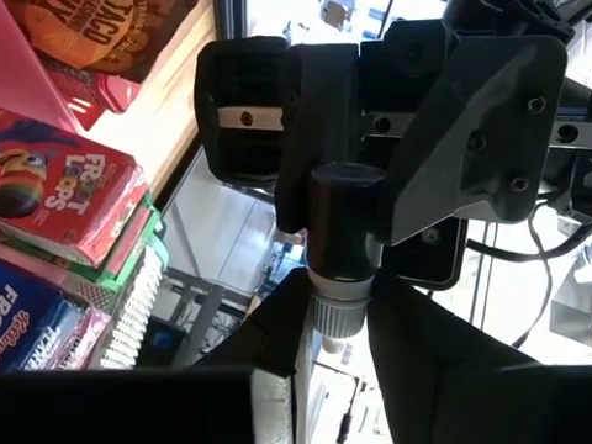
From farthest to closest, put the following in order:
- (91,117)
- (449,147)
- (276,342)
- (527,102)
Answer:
(91,117) > (527,102) > (449,147) > (276,342)

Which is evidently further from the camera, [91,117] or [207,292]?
[207,292]

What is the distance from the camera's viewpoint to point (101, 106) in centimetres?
29.8

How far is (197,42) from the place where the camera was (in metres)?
0.56

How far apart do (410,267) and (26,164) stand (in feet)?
0.80

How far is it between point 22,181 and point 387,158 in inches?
8.95

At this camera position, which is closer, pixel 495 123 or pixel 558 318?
pixel 495 123

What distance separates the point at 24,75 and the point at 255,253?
392.7 cm

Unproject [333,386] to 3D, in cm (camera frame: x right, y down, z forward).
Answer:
(32.7, 140.9, 342.1)

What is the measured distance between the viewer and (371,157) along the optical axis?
0.16 metres

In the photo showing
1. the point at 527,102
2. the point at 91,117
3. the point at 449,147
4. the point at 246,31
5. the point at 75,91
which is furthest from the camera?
the point at 246,31

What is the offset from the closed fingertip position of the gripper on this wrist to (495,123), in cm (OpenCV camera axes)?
(4.5, -4.7, 0.8)

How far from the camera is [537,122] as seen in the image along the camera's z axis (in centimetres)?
11.3

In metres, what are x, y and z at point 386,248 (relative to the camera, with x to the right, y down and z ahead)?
(0.043, 0.012, 0.188)

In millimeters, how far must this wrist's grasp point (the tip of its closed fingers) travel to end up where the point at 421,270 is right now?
88

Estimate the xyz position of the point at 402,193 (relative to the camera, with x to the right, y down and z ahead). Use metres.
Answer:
(0.021, -0.006, 0.077)

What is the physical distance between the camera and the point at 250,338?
67mm

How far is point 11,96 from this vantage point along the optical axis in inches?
10.80

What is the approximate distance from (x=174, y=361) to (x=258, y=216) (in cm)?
192.3

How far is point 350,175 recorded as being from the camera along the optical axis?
3.27 inches

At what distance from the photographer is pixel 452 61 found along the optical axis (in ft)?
0.35

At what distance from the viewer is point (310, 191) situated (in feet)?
0.29

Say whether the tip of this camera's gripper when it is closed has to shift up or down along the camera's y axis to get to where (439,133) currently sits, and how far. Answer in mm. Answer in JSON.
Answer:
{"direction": "up", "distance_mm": 37}

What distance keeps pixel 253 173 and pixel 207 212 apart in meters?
3.72

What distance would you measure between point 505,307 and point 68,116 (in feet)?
11.87

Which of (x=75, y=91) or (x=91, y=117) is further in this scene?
(x=91, y=117)

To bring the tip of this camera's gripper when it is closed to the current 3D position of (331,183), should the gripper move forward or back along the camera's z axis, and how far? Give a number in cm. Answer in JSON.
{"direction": "back", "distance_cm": 2.8}
